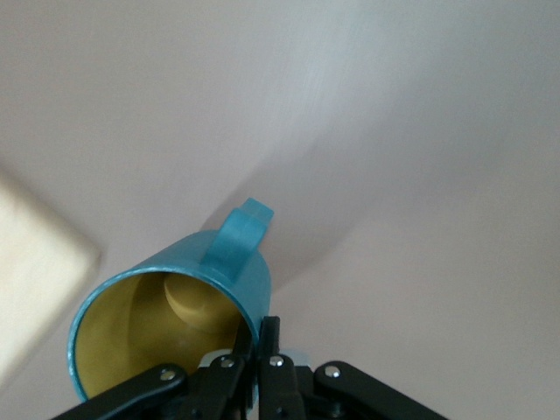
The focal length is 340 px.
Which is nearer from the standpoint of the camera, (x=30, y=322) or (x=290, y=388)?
(x=290, y=388)

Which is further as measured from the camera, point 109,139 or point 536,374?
point 536,374

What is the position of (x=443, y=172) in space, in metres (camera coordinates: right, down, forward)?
(0.121, -0.029, 0.253)

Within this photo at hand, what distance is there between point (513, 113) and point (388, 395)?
0.243 metres

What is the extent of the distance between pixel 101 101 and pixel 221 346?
18.9 cm

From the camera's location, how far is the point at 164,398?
10.3 cm

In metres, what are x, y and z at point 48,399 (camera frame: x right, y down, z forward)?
(-0.182, 0.146, 0.261)

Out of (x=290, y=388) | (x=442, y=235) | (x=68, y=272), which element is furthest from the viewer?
(x=442, y=235)

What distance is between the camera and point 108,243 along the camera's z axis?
0.823 ft

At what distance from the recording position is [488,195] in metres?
0.256

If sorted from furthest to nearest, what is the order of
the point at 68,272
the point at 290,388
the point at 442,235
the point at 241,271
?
the point at 442,235 > the point at 68,272 > the point at 241,271 > the point at 290,388

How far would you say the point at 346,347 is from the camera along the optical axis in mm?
265

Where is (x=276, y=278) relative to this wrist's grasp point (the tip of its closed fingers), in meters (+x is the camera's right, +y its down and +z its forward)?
(0.007, -0.009, 0.093)

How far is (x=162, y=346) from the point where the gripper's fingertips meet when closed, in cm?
6.0

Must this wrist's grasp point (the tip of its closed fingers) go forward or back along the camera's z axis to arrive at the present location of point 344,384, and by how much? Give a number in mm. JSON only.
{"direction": "back", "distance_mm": 62}

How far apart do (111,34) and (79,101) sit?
52 millimetres

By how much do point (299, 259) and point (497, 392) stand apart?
0.640 feet

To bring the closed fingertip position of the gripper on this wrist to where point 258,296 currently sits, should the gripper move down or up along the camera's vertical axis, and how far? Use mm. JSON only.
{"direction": "up", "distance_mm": 19}

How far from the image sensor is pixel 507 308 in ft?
0.871

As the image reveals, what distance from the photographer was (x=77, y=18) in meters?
0.234

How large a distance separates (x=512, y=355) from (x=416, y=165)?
17.3cm

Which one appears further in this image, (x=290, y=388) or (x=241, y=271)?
(x=241, y=271)

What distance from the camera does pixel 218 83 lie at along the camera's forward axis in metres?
0.241

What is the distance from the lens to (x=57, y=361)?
25.7 cm

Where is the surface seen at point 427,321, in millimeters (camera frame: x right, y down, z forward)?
(114, 86, 264)

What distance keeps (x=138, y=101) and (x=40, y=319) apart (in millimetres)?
172

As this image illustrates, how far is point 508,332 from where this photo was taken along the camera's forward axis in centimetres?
26.7
